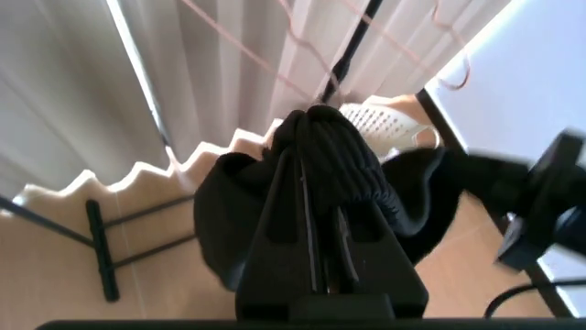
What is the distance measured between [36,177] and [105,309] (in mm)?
525

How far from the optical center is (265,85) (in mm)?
1078

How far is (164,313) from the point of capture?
1094 millimetres

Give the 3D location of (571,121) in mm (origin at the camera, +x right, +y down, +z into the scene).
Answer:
(1077, -164, 1153)

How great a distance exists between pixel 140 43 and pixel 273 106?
583 millimetres

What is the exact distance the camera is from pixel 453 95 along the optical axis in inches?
62.57

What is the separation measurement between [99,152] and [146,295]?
550 mm

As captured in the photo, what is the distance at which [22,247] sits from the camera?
109.9 cm

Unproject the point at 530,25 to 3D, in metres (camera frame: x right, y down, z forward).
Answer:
(0.942, -0.549, 1.183)

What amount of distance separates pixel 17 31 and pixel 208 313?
1009mm

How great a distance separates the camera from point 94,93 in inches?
31.76

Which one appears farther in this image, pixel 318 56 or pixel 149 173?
pixel 149 173

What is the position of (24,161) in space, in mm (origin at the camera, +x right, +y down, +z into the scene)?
(-838, -7, 927)

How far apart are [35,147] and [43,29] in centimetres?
46.0

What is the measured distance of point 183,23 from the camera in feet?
2.421

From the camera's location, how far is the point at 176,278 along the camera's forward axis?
1.154 metres

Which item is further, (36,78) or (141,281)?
(141,281)

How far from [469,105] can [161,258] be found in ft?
5.262

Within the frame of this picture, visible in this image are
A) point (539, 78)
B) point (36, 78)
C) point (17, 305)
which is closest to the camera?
point (36, 78)

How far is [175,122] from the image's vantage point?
104.3 cm

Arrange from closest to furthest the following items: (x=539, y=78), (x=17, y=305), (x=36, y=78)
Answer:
(x=36, y=78) < (x=17, y=305) < (x=539, y=78)

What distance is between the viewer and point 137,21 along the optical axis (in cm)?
64.1
